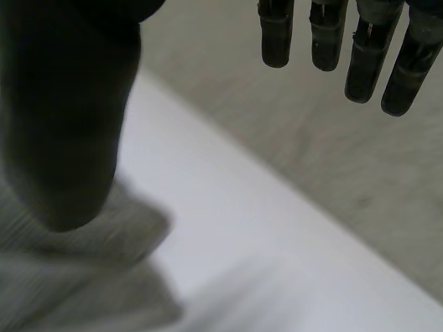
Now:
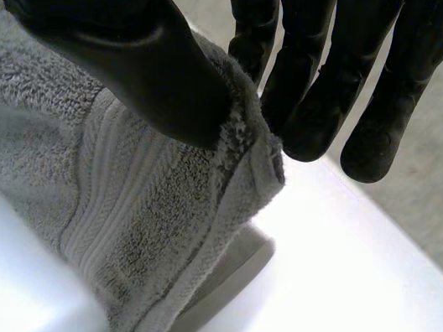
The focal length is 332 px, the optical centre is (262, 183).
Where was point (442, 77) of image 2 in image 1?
out of view
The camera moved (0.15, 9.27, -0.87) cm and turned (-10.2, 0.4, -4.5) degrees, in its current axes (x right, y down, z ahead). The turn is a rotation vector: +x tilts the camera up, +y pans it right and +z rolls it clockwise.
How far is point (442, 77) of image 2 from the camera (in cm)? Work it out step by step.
In image 1: out of view, so can't triangulate
Depth ≈ 60.0 cm
